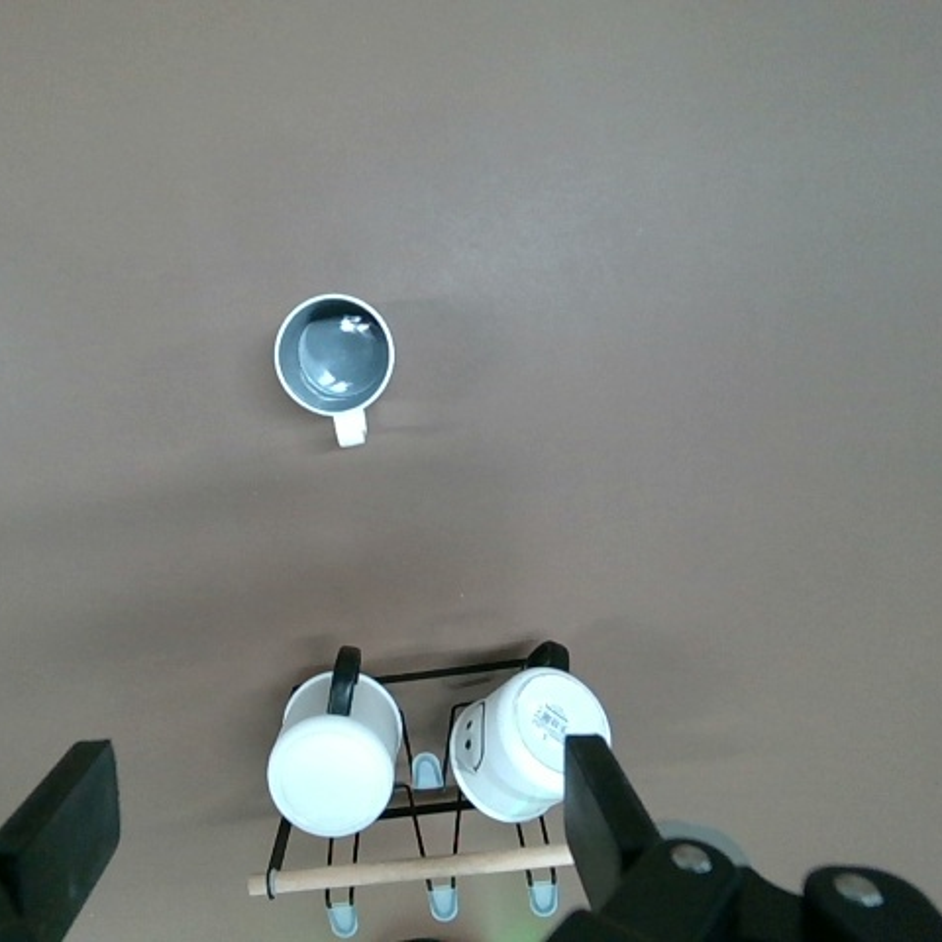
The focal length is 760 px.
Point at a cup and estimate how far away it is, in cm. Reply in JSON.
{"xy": [507, 744], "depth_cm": 51.4}
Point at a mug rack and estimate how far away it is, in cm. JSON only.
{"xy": [432, 774], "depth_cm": 54.6}
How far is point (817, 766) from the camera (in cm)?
66.4
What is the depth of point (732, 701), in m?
0.655
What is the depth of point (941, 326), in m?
0.593
